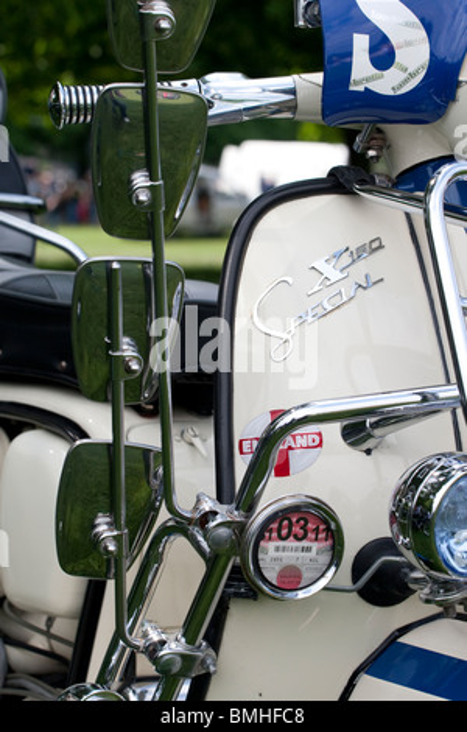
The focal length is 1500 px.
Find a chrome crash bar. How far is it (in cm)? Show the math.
Position in the image: (231, 524)
Edges: (100, 682), (433, 387)
Size in pixels = √((433 - 100)² + (682 - 387)²) = 445 px
Real size ≈ 37.4 cm
Distance = focal length × real size / size in pixels = 1500 × 37.4 / 445 = 126.1 cm
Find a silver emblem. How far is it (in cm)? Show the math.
Position in the image: (323, 285)
Edges: (270, 337), (382, 242)
Size in pixels = √((382 - 270)² + (337 - 242)²) = 147 px
Real size ≈ 13.9 cm
Distance = focal length × real size / size in pixels = 1500 × 13.9 / 147 = 141.8 cm
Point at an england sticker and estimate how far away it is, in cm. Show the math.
Position in the image: (288, 449)
Edges: (242, 435), (318, 453)
Size in pixels = √((318 - 242)² + (453 - 435)²) = 78 px
Real size ≈ 7.2 cm
Distance = focal length × real size / size in pixels = 1500 × 7.2 / 78 = 138.5 cm
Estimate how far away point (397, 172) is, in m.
1.46
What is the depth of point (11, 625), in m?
1.70
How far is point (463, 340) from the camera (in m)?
1.18
